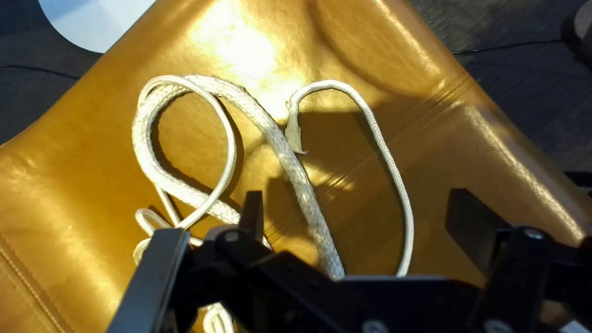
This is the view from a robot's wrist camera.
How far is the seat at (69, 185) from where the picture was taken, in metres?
approximately 0.299 m
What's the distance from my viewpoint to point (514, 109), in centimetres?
approximately 97.6 cm
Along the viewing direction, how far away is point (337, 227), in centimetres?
approximately 28.2 cm
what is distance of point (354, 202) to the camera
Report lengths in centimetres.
approximately 28.1 cm
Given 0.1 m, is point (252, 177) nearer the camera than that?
no
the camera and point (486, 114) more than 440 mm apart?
no
